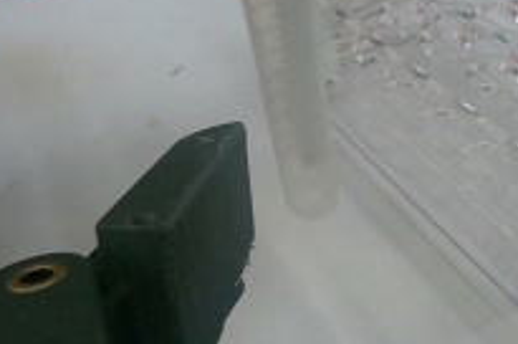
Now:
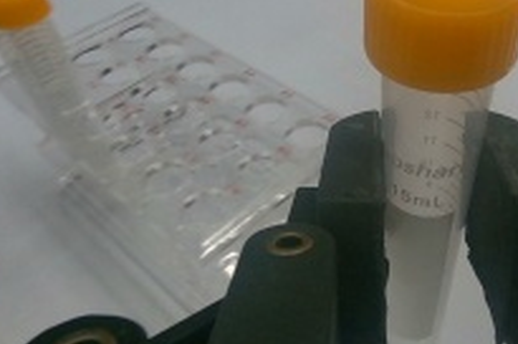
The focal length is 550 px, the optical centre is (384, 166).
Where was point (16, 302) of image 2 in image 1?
[267, 198]
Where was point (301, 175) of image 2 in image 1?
out of view
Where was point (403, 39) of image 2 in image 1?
moved
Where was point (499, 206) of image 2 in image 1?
on the gripper
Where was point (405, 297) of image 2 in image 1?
out of view
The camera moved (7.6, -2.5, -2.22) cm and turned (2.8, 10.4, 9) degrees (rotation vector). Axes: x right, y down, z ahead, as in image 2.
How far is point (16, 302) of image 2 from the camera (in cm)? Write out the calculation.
In image 1: (267, 198)
Lens distortion: small
Without the rotation = (267, 198) rotated by (-2.8, -10.4, -9) degrees = (166, 255)
Disparity in x = 166 - 16 = 150 px
Pixels from centre = 166 - 384 = -218 px
Depth = (focal length * move right - pixels from centre * move ahead) / disparity = (550 * 7.6 - (-218) * (-2.22)) / 150 = (4180 - 483.96) / 150 = 3696.04 / 150 = 24.6 cm
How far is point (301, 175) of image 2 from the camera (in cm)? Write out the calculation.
In image 1: out of view, so can't triangulate
Estimated depth ~ 19.2 cm
